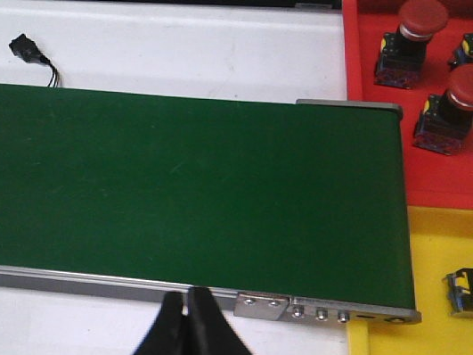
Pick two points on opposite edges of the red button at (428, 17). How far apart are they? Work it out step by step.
Real span ≈ 3.6 cm
Opposite edges: (400, 17), (447, 17)
Span in pixels = 447 - 400 = 47 px
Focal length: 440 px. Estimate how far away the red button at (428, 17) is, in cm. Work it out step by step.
Depth = focal length * real span / span in pixels = 440 * 3.6 / 47 = 33.7 cm
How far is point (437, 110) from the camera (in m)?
0.36
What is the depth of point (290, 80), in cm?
43.5
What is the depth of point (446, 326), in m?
0.33
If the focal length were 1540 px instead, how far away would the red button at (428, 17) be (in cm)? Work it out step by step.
Depth = focal length * real span / span in pixels = 1540 * 3.6 / 47 = 118.0 cm
